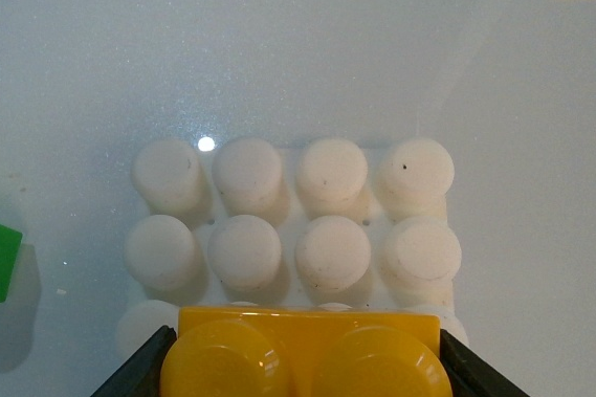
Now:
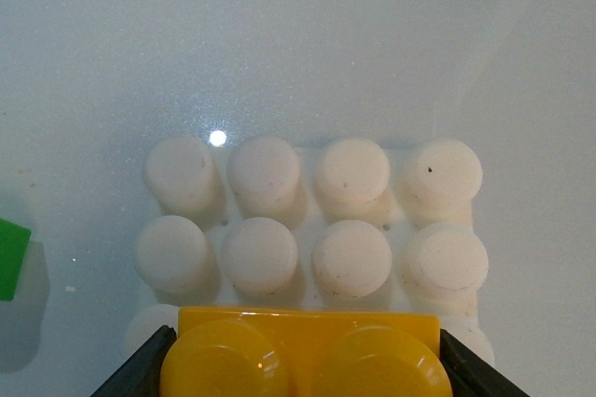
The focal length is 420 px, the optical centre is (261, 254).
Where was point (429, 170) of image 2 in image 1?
[404, 167]
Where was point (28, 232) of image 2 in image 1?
[20, 234]
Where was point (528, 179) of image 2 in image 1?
[499, 175]
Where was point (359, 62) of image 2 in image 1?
[338, 66]
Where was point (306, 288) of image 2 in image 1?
[290, 282]
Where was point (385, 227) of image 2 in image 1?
[365, 222]
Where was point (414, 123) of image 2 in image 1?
[391, 123]
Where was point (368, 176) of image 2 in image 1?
[346, 174]
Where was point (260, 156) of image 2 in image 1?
[243, 157]
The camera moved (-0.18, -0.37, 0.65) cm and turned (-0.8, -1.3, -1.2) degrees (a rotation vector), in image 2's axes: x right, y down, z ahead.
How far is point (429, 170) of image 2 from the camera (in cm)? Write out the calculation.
In image 1: (404, 167)
Lens distortion: small
Corrected for the turn = (404, 167) rotated by (0.8, 1.3, 1.2) degrees = (417, 163)
Disparity in x = 417 − 429 = -12 px
Pixels from centre = 417 − 261 = 156 px
Depth = (focal length × move right − pixels from centre × move ahead) ÷ disparity = (420 × (-0.18) − 156 × 0.65) ÷ (-12) = (-75.6 − 101.4) ÷ (-12) = -177 ÷ (-12) = 14.8 cm
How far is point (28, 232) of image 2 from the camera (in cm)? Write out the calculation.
In image 1: (20, 234)
Lens distortion: small
Corrected for the turn = (20, 234) rotated by (0.8, 1.3, 1.2) degrees = (33, 224)
Disparity in y = 224 − 232 = -8 px, too small to triangulate
Depth ≈ 17.5 cm
